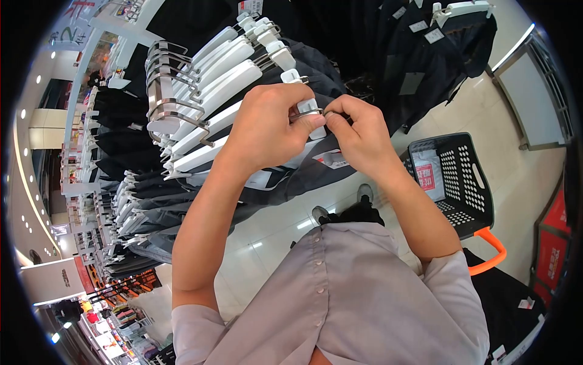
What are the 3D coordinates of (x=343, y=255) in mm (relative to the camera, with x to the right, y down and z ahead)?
(96, 137, 325)

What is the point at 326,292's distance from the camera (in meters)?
0.248

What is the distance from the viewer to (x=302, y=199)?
1371 millimetres

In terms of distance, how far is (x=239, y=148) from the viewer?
170mm

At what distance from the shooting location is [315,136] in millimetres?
247

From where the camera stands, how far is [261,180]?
41.6 cm

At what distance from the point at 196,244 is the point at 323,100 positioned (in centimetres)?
25.6

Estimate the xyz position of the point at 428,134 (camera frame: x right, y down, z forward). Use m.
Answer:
(1.035, -0.375, 1.114)

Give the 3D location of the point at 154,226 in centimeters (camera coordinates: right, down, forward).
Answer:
(-52.4, 16.4, 55.1)

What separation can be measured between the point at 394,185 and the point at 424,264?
186 millimetres

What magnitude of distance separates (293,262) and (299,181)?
0.757 ft

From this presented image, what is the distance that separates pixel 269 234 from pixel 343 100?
1537 millimetres

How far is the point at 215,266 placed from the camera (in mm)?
250

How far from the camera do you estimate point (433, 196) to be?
1030 mm

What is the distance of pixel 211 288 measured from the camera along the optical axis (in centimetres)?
24.9

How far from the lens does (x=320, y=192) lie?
1.400m
